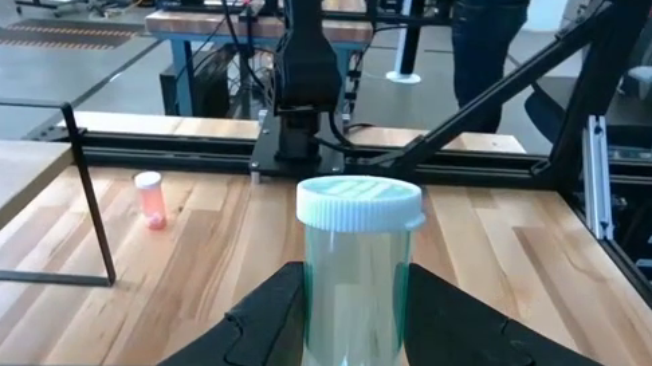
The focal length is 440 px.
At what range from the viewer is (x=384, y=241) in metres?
0.091

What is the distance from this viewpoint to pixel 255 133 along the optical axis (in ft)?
2.246

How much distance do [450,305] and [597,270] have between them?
46.2 cm

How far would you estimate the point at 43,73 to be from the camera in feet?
10.775

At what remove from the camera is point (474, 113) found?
1.764ft

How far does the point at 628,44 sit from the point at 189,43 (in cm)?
136.2

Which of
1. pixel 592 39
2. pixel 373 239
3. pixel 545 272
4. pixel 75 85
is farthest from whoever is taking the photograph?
pixel 75 85

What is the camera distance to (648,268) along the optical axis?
635 mm

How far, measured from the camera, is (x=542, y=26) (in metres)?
3.913

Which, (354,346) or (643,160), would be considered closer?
(354,346)

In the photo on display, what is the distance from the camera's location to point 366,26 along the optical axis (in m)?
1.435

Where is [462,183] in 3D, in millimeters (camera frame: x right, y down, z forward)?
(183, 1, 588)

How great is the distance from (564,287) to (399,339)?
1.318 feet

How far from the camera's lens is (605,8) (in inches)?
18.52

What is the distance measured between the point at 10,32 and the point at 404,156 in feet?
16.386

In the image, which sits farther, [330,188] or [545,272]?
[545,272]

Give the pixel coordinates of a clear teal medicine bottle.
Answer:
(354, 326)

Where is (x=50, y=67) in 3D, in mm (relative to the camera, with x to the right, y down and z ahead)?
(-2162, -903, 3406)
